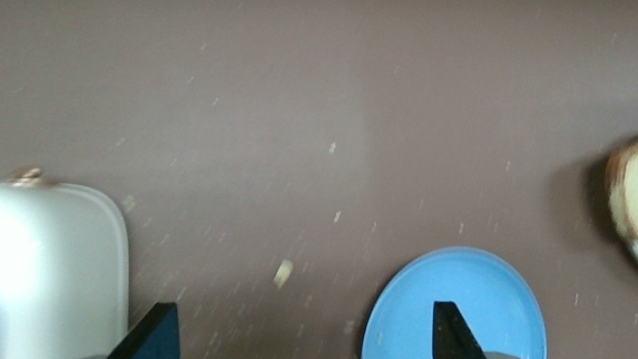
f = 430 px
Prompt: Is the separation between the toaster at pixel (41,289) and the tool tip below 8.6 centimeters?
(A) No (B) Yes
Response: A

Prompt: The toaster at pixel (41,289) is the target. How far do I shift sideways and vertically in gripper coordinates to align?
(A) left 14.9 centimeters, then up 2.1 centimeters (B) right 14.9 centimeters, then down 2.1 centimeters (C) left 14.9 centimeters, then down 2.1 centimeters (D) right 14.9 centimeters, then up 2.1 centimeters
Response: C

